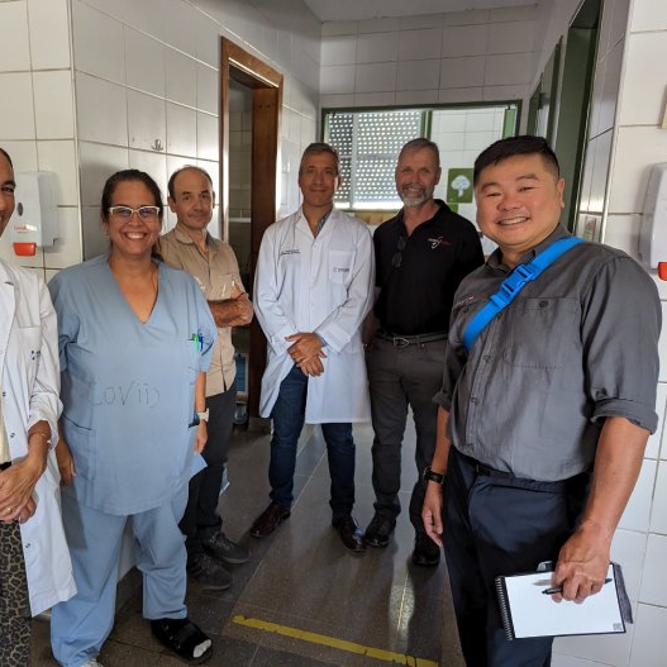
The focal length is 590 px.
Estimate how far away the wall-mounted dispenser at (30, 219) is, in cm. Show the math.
Edges: (32, 171), (32, 256)
True span ≈ 26.7 cm
Span in pixels = 256 − 171 = 85 px
Distance = focal length × true span / span in pixels = 590 × 26.7 / 85 = 185.3 cm
